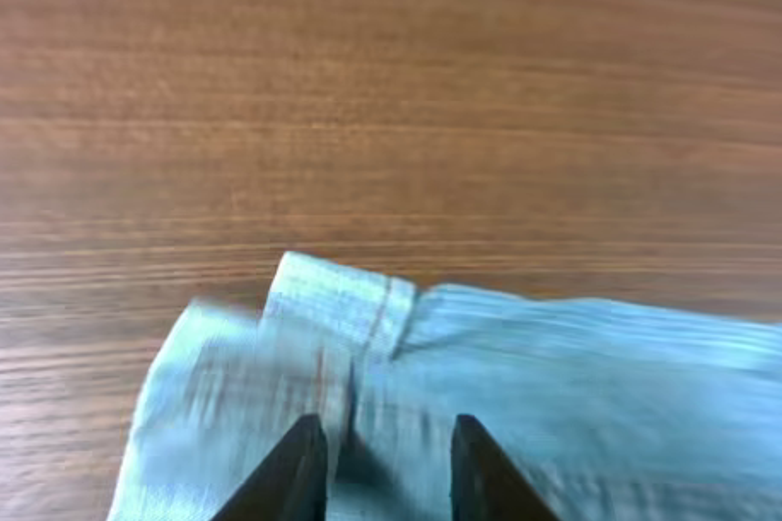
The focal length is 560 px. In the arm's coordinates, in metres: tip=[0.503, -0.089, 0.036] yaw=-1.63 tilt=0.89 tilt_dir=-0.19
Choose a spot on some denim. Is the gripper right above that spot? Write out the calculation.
Denim: pixel (702, 433)
Where the gripper would land: (357, 458)
Gap right in the picture ≈ 0.100 m
Gap up in the picture ≈ 0.008 m
Picture right, in the arm's axes = (cos(yaw), sin(yaw)) = (cos(-1.63), sin(-1.63)) = (-0.059, -0.998)
Picture up, in the arm's axes = (-sin(yaw), cos(yaw)) = (0.998, -0.059)
Move = gap right · picture right + gap up · picture up = 0.100 · (-0.059, -0.998) + 0.008 · (0.998, -0.059) = (0.002, -0.100) m
Target = tip + move = (0.503, -0.089) + (0.002, -0.100) = (0.505, -0.189) m
Length of the move = √(0.002² + (-0.100)²) = 0.100 m
Lined up (within 0.02 m)? 0.100 ≥ 0.02, so no
